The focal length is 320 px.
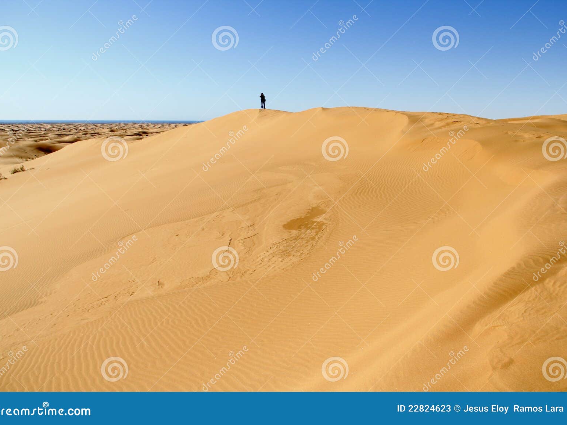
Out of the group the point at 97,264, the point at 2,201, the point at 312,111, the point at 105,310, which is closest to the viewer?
the point at 105,310

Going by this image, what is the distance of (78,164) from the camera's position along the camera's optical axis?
69.0 feet

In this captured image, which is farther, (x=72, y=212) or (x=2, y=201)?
(x=2, y=201)

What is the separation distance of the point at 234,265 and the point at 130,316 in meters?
2.33

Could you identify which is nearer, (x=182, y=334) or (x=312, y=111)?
(x=182, y=334)

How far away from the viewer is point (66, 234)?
32.7 ft

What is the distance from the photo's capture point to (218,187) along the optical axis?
12.1 meters

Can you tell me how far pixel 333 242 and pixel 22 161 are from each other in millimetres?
28609

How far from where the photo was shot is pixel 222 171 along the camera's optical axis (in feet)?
46.6

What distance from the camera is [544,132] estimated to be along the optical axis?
12946mm

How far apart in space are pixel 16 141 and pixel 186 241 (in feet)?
125

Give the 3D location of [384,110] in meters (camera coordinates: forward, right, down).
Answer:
(19.81, 6.15, -6.27)

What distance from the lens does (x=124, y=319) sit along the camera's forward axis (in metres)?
5.94

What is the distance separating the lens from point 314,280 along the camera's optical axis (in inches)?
264

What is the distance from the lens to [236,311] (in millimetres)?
5996

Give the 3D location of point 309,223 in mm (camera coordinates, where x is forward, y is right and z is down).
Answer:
(8945, 710, 314)

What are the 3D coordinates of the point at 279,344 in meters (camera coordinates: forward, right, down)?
(5.17, -0.06, 2.12)

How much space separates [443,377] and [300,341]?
2.23 metres

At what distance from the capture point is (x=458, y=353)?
3.80m

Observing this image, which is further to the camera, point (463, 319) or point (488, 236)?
point (488, 236)

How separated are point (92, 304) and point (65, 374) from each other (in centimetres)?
178

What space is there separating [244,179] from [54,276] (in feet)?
22.7

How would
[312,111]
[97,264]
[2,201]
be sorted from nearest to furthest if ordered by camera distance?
[97,264], [2,201], [312,111]
